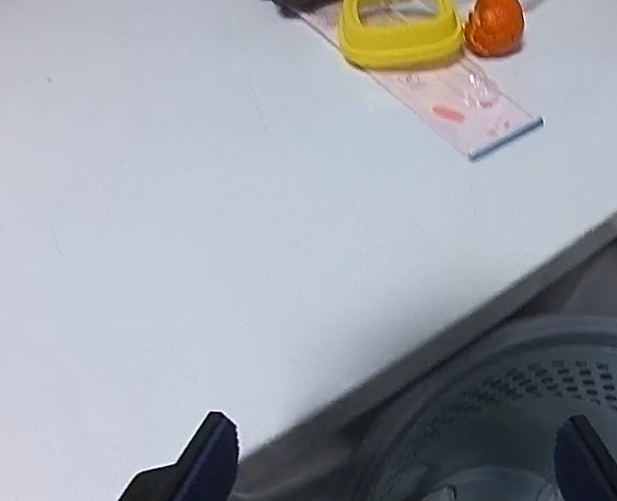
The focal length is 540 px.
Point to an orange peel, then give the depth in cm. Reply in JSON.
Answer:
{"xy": [495, 21], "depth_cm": 27.1}

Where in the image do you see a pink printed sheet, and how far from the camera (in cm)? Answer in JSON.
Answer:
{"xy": [467, 102], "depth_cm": 26.6}

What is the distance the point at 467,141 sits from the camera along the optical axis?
249 millimetres

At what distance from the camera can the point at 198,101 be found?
11.17 inches

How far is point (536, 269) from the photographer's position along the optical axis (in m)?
0.207

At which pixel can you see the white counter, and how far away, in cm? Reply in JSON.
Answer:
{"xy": [94, 188], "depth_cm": 25.2}

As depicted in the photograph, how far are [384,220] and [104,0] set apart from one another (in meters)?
0.320

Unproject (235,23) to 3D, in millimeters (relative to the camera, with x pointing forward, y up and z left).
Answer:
(330, 150, 52)

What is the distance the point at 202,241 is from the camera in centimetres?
22.7

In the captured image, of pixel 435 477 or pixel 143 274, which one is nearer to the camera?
pixel 143 274

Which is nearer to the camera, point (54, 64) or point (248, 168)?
point (248, 168)

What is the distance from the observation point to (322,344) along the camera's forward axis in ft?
0.637

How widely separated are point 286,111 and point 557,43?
0.600ft

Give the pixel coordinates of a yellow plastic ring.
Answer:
[398, 23]

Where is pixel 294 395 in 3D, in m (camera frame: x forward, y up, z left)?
(0.184, -0.051, 0.006)

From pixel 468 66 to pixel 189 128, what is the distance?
15.9cm

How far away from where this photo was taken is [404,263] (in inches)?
8.32

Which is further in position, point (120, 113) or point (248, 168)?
point (120, 113)

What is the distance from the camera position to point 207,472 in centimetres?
9.8

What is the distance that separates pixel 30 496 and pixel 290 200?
165 millimetres

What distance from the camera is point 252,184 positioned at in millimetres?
243
